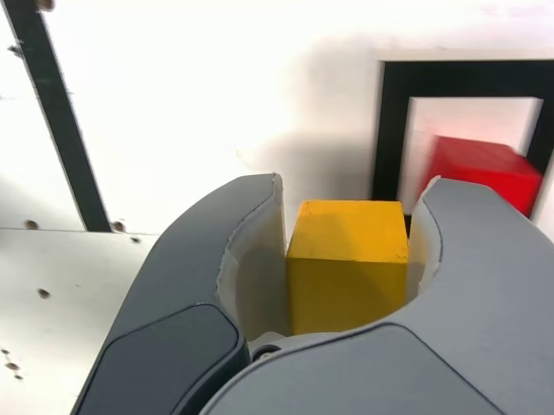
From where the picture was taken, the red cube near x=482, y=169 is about 7 inches away.
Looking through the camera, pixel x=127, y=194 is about 10 inches away.
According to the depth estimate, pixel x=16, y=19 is 8 inches from the camera.
